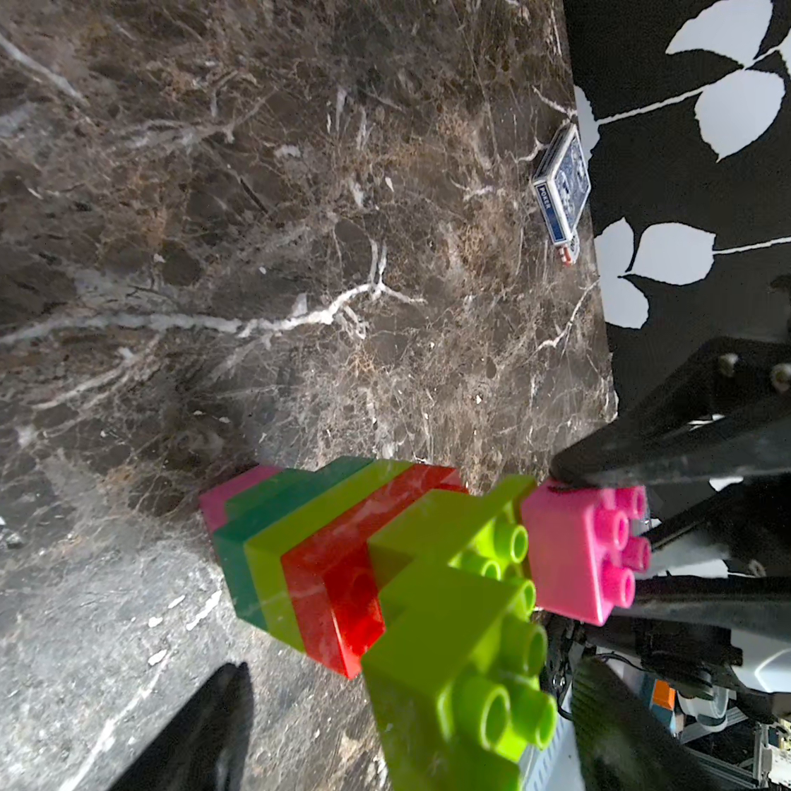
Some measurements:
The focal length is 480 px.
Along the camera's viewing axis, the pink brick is 124 millimeters out.
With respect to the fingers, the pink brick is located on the right.
